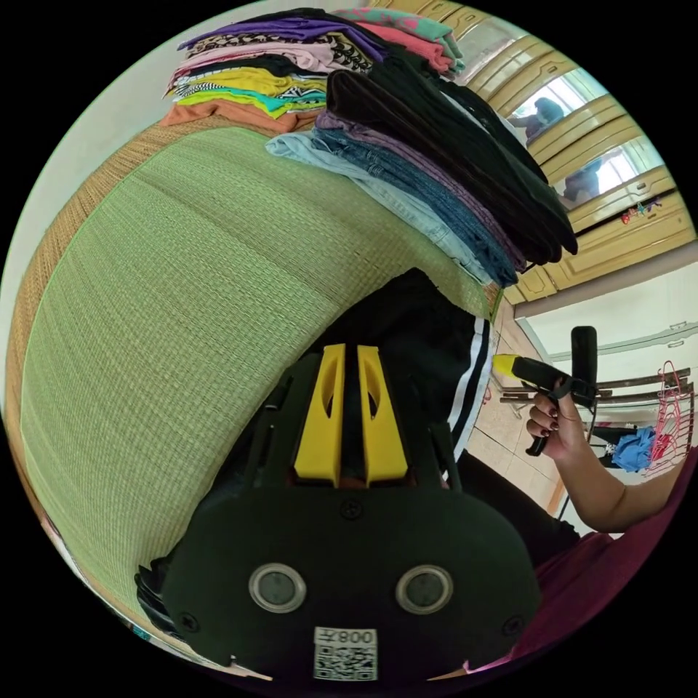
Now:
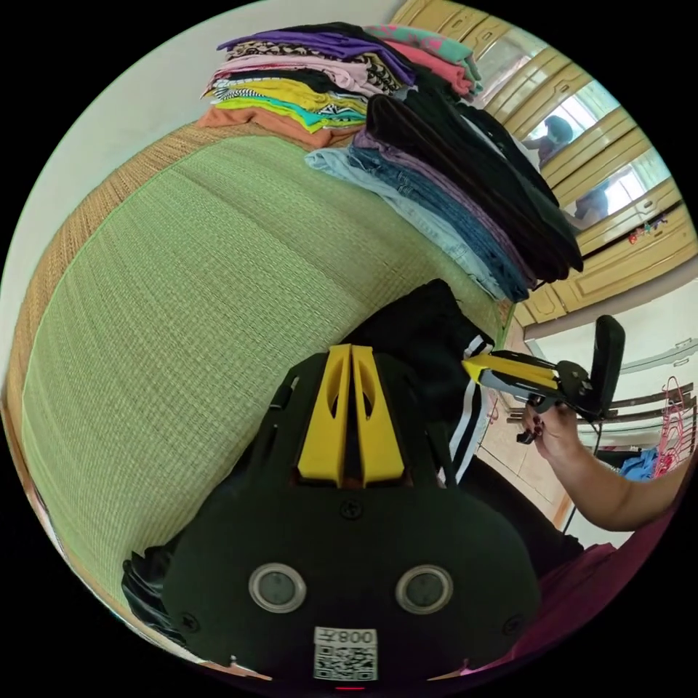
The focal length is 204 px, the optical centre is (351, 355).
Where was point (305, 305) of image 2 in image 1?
[268, 308]
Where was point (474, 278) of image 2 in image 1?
[457, 262]
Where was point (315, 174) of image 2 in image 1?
[278, 161]
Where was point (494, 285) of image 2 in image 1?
[478, 268]
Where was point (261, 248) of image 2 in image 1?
[219, 250]
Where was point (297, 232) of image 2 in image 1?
[256, 227]
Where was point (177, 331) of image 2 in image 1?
[143, 350]
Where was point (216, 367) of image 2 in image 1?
[183, 384]
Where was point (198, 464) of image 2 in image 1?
[181, 480]
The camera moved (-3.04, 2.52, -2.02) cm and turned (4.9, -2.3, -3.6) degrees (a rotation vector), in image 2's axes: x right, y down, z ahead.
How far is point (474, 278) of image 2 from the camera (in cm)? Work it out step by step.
In image 1: (457, 262)
Lens distortion: too large to triangulate
Depth by eye ≈ 38.1 cm
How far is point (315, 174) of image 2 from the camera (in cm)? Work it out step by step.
In image 1: (278, 161)
Lens distortion: too large to triangulate
Depth by eye ≈ 32.9 cm
